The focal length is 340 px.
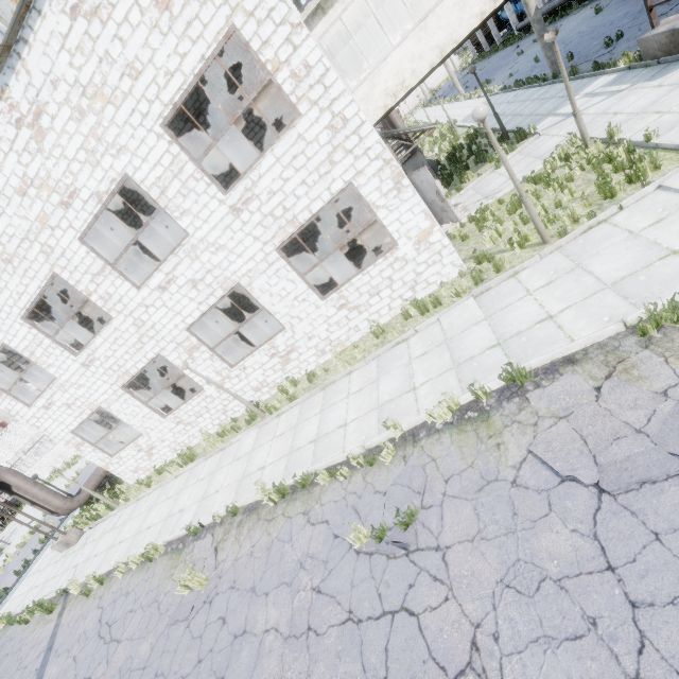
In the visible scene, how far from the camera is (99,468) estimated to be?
20.0 meters

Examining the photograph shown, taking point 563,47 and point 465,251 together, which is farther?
point 563,47

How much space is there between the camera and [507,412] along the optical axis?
557 centimetres

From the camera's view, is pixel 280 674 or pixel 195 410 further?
pixel 195 410

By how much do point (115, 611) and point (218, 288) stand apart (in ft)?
31.8

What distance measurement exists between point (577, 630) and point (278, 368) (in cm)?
1020

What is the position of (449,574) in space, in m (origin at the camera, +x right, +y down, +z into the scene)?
(1.44, 3.08, 4.45)

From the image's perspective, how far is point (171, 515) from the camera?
11555 millimetres

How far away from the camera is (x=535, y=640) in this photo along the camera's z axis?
348cm

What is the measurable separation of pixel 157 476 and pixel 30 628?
643 cm

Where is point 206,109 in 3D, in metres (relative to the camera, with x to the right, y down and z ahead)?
(-6.29, -10.86, 16.05)

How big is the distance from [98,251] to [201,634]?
10.4 meters

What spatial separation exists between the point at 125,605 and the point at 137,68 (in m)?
13.7

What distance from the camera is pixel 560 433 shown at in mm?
4754

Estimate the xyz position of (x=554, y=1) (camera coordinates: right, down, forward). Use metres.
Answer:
(18.67, -29.36, 29.50)

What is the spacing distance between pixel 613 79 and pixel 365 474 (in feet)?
53.3

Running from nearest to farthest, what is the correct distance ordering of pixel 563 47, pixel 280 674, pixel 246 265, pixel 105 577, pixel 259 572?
1. pixel 280 674
2. pixel 259 572
3. pixel 246 265
4. pixel 105 577
5. pixel 563 47

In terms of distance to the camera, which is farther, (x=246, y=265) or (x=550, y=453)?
(x=246, y=265)

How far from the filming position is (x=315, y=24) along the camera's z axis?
29.8 ft

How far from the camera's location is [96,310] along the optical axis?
20312 millimetres

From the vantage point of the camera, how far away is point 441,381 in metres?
7.15

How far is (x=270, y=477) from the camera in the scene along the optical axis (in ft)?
29.6

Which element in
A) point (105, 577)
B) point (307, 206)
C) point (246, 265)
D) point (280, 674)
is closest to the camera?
point (280, 674)
